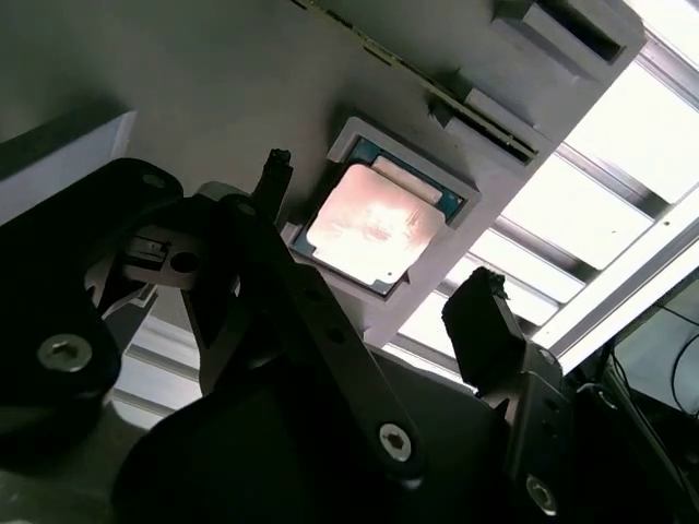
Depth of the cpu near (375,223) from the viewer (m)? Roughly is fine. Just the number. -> 0.16
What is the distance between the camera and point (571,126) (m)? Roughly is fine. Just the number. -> 0.16
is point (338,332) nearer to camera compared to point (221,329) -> yes
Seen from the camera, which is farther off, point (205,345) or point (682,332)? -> point (682,332)
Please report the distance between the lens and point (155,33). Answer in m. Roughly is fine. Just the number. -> 0.14
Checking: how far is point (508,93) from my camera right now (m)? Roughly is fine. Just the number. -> 0.15
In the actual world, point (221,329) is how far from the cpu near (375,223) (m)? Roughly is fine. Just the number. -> 0.08
